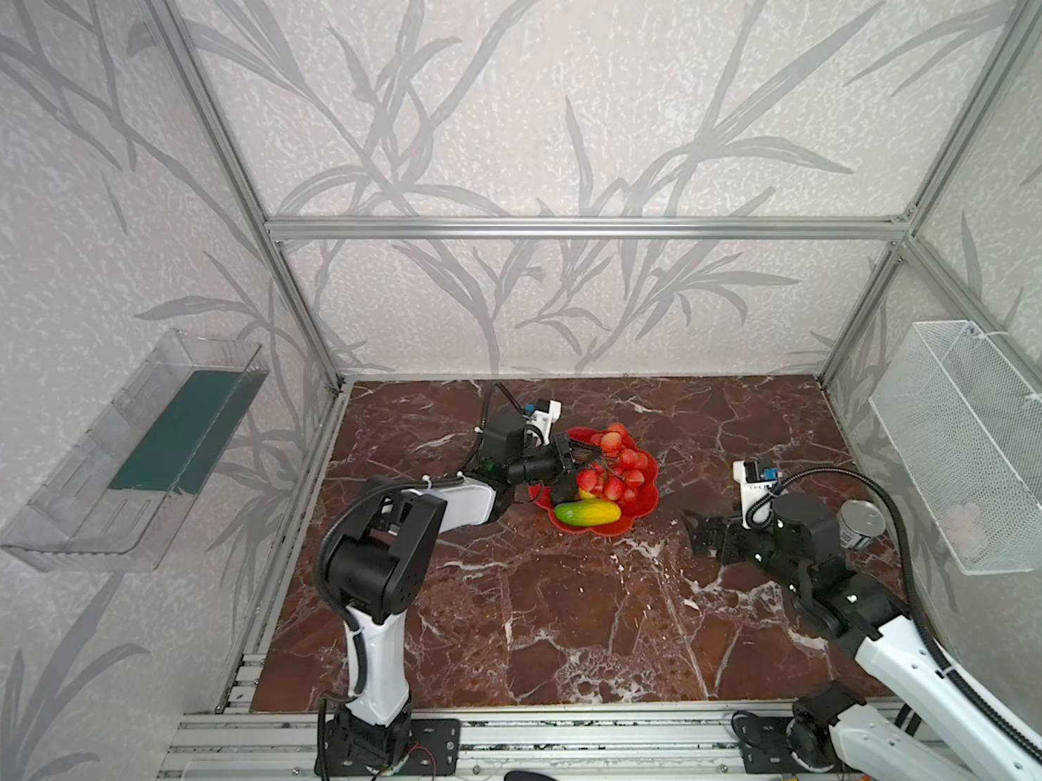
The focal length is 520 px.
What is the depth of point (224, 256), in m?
0.88
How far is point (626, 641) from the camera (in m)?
0.86
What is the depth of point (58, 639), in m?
0.59
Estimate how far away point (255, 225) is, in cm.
93.1
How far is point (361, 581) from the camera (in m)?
0.52
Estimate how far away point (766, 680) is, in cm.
81.8
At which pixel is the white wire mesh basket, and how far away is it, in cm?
(998, 499), 77.7 cm
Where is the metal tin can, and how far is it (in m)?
(858, 519), 0.940 m
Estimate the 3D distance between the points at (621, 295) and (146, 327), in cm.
82.5
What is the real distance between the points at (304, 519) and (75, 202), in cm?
61.3
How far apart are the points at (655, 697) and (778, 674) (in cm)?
20.4
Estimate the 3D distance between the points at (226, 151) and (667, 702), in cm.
112.4
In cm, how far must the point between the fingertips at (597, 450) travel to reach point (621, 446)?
4.3
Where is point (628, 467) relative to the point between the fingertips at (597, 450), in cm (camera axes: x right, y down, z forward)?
5.6, 2.9, -0.2
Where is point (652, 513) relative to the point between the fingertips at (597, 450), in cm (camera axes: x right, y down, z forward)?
10.4, 11.8, 3.5
